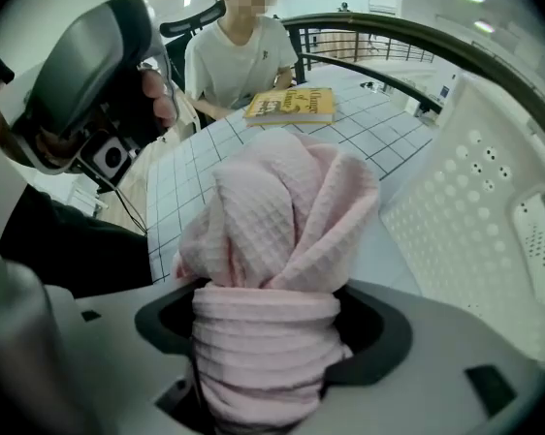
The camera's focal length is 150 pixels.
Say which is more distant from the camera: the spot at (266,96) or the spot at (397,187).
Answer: The spot at (266,96).
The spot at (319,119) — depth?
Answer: About 0.308 meters.
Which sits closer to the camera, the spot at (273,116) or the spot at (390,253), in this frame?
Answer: The spot at (390,253).
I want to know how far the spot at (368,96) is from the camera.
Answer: About 0.331 meters.
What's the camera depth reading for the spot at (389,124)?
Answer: About 0.277 meters.
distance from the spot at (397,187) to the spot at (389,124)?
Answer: About 0.207 meters.
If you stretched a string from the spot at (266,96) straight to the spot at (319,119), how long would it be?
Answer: About 0.197 meters.
